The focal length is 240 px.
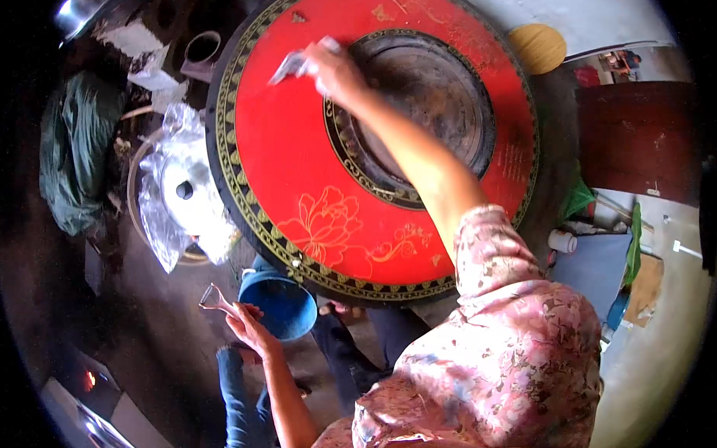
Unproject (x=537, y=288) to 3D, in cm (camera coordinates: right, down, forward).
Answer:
(13.9, 5.1, 14.0)

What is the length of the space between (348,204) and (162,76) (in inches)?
33.29

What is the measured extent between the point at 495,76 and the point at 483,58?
0.067m

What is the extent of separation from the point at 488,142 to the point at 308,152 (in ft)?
1.534

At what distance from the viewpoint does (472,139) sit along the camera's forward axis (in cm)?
53.1

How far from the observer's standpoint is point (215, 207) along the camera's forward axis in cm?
56.9

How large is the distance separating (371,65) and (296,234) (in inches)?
15.92

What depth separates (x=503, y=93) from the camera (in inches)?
20.83

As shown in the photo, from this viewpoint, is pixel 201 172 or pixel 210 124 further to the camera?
pixel 201 172

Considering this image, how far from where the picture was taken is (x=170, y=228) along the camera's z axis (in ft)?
1.837

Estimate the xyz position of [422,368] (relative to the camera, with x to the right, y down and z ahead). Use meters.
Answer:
(0.078, 0.177, 0.244)

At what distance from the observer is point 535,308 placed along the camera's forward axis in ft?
0.407

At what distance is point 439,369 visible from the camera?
21.7cm

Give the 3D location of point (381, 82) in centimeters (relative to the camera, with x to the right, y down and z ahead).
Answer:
(5.1, -30.9, 45.0)

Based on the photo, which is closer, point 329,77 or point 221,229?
point 329,77

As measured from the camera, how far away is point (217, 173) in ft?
1.370

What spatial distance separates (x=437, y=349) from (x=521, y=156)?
0.651 meters

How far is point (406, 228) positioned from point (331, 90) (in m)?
0.339

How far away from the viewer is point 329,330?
1.217 metres

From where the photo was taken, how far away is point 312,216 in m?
0.485
